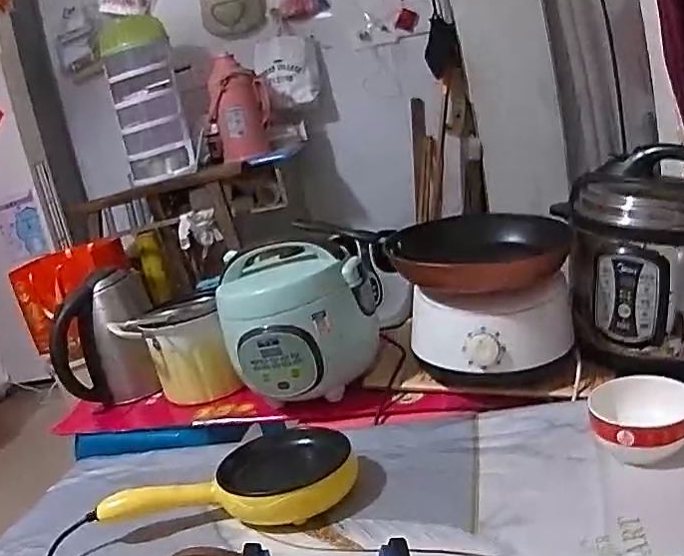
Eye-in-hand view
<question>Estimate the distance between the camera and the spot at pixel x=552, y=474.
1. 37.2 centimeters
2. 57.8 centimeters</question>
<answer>2. 57.8 centimeters</answer>
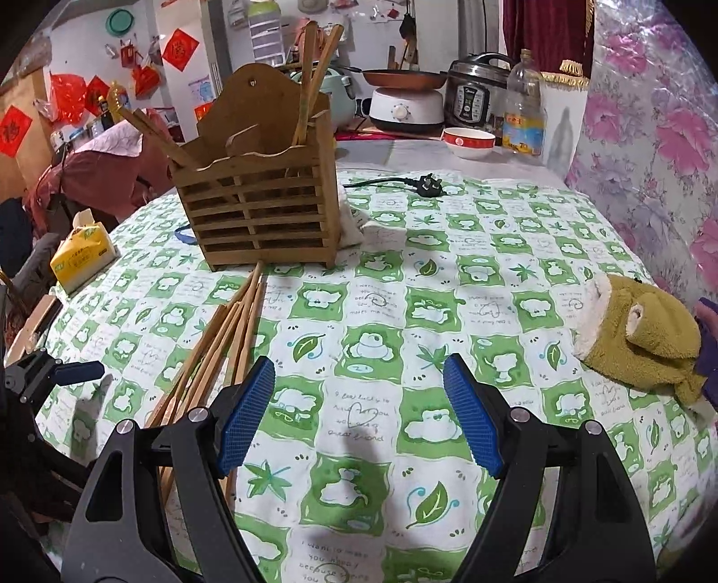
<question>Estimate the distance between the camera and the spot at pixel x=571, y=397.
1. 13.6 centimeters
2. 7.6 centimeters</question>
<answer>1. 13.6 centimeters</answer>
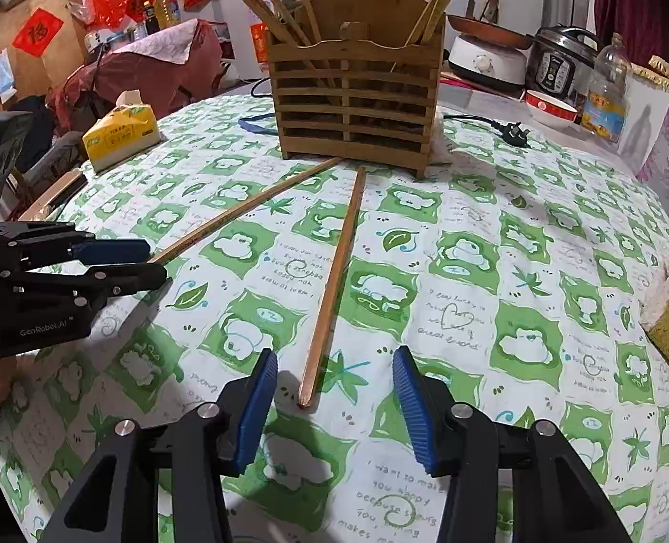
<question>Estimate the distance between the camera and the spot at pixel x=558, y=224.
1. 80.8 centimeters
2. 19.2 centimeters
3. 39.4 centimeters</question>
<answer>2. 19.2 centimeters</answer>
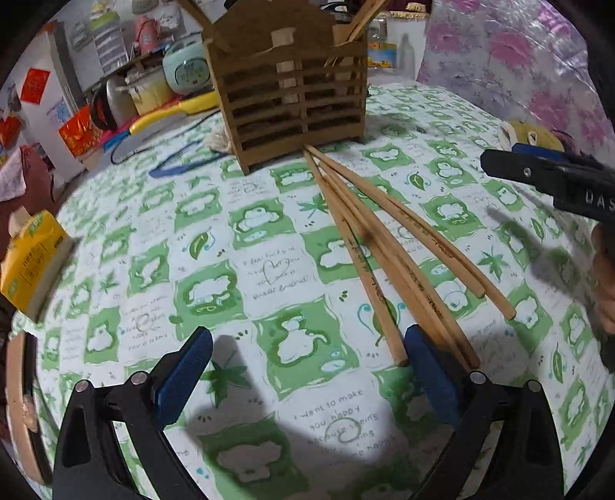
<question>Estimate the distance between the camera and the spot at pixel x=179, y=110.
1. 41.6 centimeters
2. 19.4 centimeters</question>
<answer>1. 41.6 centimeters</answer>
